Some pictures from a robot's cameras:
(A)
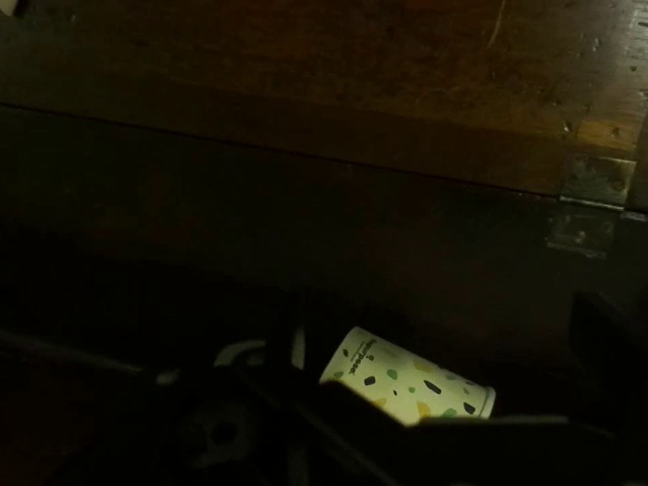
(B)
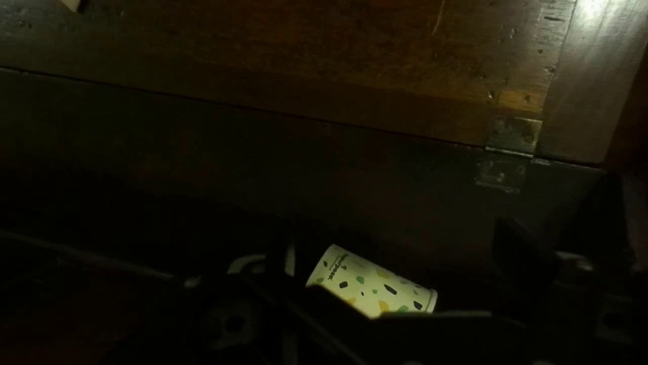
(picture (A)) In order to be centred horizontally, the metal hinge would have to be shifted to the left.
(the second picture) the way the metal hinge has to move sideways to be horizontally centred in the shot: left.
